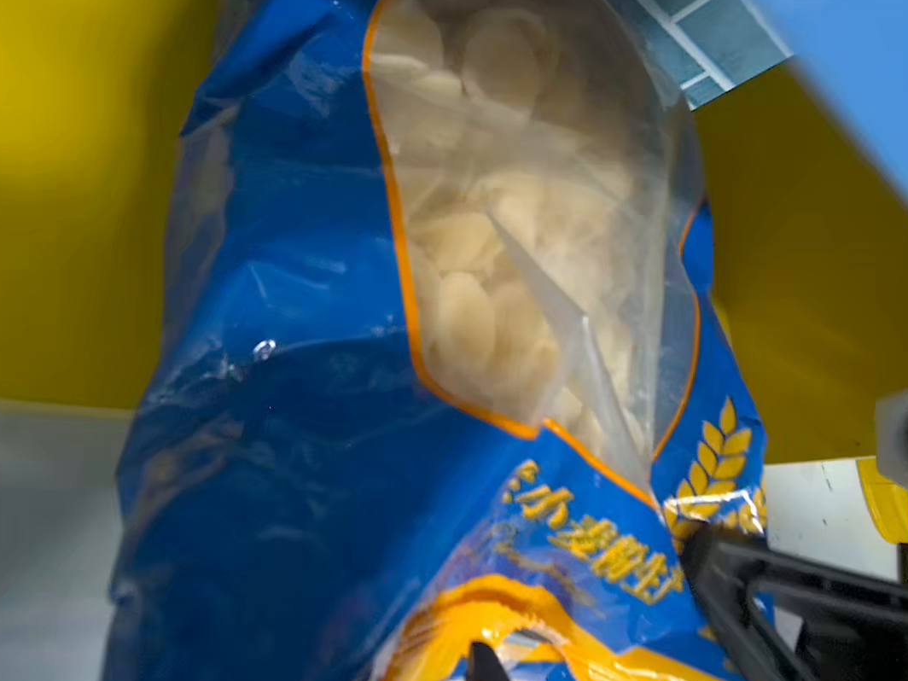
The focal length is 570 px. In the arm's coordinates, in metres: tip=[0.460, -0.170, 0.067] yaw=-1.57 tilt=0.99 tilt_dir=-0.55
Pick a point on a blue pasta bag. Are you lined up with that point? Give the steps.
Blue pasta bag: at (301, 310)
Where the gripper would land, going straight down: (259, 640)
Offset right in the image ≈ -0.025 m (as if seen from straight overhead; perspective puts the point's pixel right of the landing spot)
Offset up in the image ≈ 0.049 m
Image right, in the arm's axes = (cos(yaw), sin(yaw)) = (cos(-1.57), sin(-1.57)) = (0.001, -1.000)
Image up, in the arm's axes = (-sin(yaw), cos(yaw)) = (1.000, 0.001)
Move = offset right × image right + offset up × image up = -0.025 × (0.001, -1.000) + 0.049 × (1.000, 0.001) = (0.049, 0.025) m
Target = tip + move = (0.460, -0.170) + (0.049, 0.025) = (0.509, -0.145) m
Length of the move = √(0.049² + 0.025²) = 0.055 m
Lined up (within 0.02 m)? 0.055 ≥ 0.02, so no
